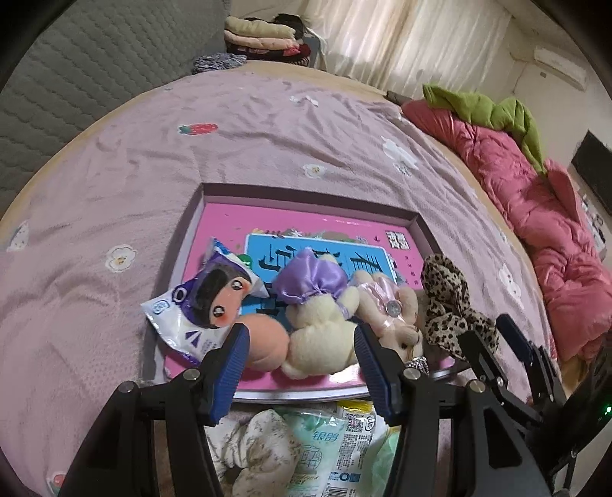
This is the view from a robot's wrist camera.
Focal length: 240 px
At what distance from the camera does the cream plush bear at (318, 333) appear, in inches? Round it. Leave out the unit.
6

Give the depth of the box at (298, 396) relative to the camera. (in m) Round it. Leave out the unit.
0.14

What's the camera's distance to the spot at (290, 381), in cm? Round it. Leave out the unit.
17

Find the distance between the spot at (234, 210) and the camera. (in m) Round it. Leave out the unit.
0.27

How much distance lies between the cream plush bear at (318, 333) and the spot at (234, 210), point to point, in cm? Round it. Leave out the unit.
19

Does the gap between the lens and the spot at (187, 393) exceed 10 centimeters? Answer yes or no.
No.

